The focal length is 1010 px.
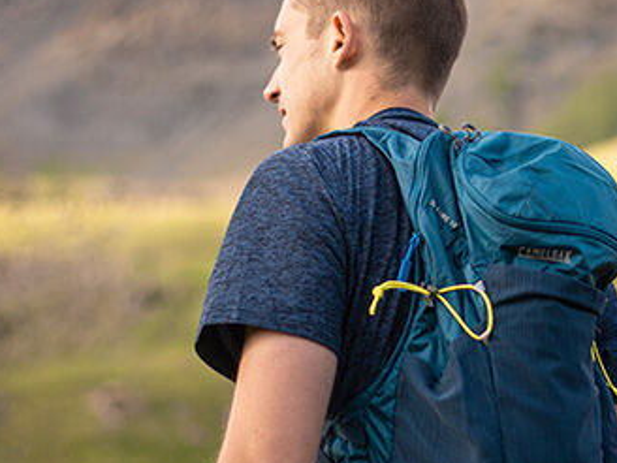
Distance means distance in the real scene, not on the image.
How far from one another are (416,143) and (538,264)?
57 cm

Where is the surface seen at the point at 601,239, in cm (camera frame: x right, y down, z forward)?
(82, 2, 278)

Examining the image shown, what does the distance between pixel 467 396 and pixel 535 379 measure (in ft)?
0.60

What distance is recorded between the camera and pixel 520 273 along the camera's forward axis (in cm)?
267

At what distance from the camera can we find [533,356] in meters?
2.61

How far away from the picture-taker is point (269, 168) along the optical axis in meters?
2.85

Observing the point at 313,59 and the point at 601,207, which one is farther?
the point at 313,59

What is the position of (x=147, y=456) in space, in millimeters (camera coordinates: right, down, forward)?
(-9133, 12797, 57480)

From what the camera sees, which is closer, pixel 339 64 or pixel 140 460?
pixel 339 64

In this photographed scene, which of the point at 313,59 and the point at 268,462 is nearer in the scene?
the point at 268,462

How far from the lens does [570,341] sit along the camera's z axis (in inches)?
104

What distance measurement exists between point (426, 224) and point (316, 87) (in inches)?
32.6

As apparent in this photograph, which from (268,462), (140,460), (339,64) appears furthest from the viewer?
(140,460)

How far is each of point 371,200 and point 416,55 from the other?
0.71m

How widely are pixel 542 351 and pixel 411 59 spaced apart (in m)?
1.22

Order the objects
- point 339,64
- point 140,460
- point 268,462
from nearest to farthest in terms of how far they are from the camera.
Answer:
1. point 268,462
2. point 339,64
3. point 140,460

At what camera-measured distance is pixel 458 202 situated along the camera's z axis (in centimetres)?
287

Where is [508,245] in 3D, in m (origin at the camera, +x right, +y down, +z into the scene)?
(0.55, 0.04, 2.75)

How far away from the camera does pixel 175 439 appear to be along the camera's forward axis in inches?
2337

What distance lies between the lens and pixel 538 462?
256 cm

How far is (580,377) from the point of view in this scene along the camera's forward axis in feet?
8.71

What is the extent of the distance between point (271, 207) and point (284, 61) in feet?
3.03

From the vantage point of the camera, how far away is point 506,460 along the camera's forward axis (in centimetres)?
255
